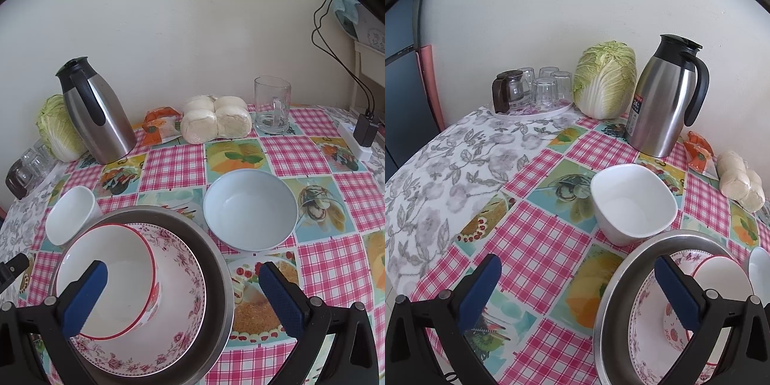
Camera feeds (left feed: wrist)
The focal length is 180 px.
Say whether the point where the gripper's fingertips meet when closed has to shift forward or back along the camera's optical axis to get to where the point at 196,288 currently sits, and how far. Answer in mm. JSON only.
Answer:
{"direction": "forward", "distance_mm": 37}

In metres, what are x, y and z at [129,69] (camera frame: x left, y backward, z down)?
(0.175, -0.420, -0.368)

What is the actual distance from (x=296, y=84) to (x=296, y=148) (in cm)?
30.9

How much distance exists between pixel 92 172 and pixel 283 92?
1.565 feet

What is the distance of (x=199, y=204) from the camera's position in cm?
28.6

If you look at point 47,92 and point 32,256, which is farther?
point 47,92

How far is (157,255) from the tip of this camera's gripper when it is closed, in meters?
0.09

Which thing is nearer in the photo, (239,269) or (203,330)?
(203,330)

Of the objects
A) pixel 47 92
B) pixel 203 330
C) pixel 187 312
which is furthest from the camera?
pixel 47 92

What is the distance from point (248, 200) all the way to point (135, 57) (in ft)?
1.60

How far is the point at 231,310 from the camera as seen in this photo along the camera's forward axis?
13.0 centimetres

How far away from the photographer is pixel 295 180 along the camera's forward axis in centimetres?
27.7

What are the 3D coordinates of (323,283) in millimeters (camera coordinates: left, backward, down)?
(-172, -168, 112)

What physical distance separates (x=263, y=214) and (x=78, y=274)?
0.24m

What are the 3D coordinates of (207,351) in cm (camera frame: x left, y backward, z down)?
(-1.5, -11.0, 13.3)

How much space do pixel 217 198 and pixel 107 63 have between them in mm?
505

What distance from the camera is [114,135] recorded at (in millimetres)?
384

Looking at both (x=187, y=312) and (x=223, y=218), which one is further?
(x=223, y=218)

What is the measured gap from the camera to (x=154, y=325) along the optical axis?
0.15 meters

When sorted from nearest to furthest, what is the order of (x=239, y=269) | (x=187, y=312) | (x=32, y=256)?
(x=187, y=312) < (x=239, y=269) < (x=32, y=256)

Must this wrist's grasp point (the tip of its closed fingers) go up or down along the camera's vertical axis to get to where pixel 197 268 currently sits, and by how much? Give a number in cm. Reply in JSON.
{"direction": "down", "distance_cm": 2.6}

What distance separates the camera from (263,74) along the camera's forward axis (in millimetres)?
435

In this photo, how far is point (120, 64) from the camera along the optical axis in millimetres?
404

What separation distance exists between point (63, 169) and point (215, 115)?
48.4 cm

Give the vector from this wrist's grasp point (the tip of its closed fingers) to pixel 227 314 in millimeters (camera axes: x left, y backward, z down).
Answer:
(-38, -2, 55)

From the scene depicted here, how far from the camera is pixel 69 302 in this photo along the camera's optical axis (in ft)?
0.19

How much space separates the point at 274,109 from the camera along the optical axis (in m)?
0.29
